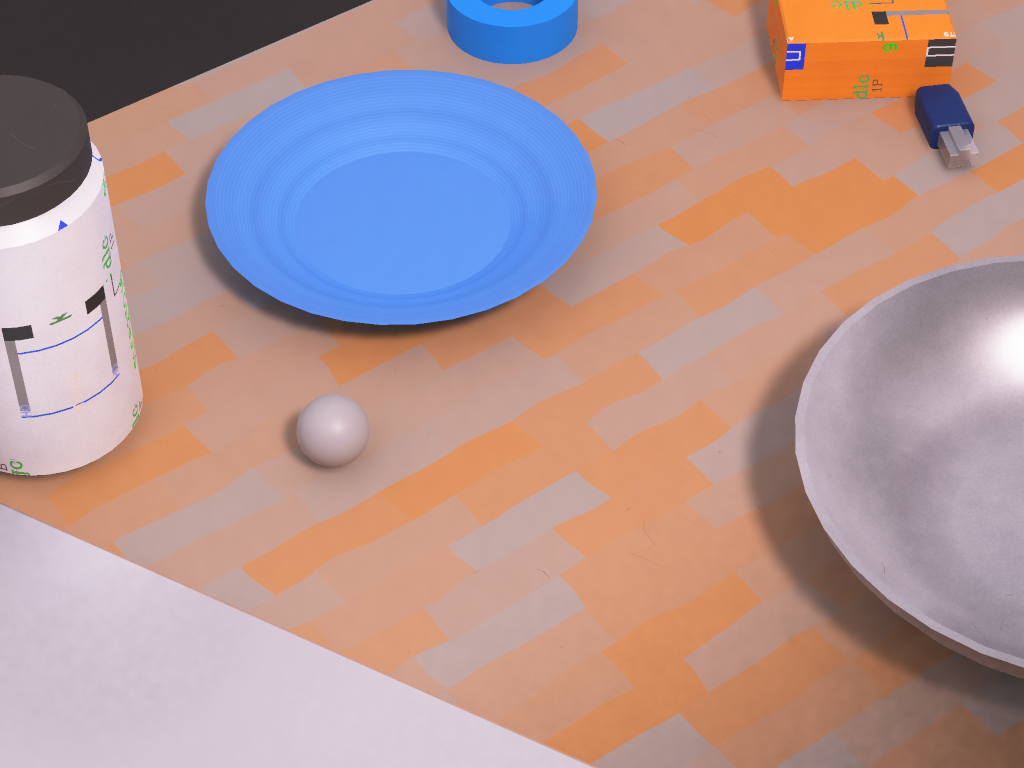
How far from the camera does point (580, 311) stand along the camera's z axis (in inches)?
32.87

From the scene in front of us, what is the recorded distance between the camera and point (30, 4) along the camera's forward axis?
7.242 ft

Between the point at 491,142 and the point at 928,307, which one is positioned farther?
the point at 491,142

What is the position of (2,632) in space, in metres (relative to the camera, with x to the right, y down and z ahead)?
(-0.161, 0.079, 0.715)

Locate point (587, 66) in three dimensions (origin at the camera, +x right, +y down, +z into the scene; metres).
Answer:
(0.031, -0.132, 0.939)

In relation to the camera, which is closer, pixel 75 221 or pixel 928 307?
pixel 75 221

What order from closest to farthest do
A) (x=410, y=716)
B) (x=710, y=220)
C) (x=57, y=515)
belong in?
(x=410, y=716)
(x=57, y=515)
(x=710, y=220)

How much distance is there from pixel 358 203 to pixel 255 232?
0.151 ft

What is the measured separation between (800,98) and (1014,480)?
0.219 meters

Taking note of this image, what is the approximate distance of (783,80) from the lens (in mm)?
915

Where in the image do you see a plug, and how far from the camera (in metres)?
[946,124], 0.892 metres

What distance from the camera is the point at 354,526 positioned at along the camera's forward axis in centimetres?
76.2

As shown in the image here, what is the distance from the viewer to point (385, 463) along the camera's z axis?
782 mm

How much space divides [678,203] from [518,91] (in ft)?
0.308

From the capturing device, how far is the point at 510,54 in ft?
3.072

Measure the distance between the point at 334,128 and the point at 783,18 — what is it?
0.612 feet

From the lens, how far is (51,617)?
28.33 inches

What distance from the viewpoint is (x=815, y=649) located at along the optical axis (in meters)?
0.724

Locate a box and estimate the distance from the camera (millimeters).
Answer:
[859,47], 903 millimeters
